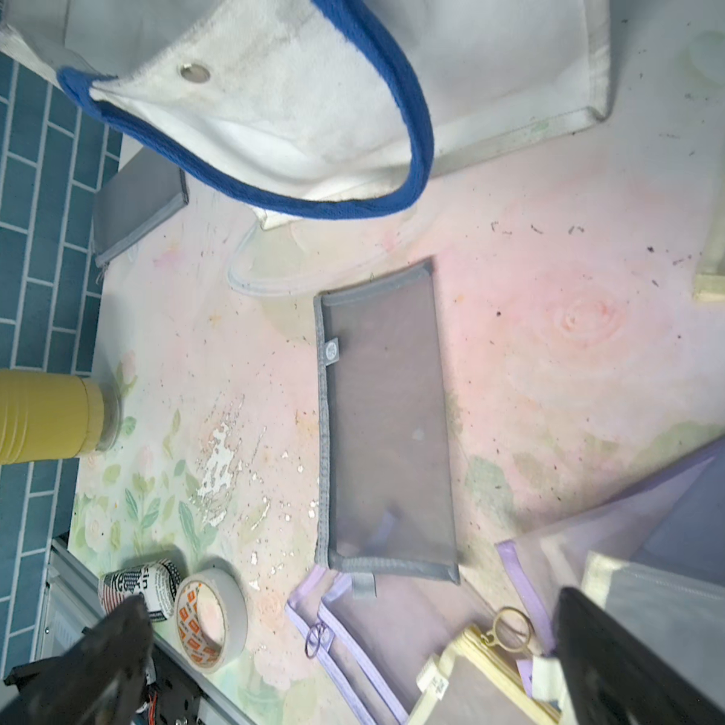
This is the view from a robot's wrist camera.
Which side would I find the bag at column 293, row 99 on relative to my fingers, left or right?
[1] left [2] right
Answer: 1
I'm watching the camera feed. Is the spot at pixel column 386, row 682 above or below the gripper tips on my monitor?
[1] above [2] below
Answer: 2
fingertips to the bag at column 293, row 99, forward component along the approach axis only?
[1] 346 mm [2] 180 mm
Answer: 2
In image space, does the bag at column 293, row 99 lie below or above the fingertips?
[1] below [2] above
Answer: 2
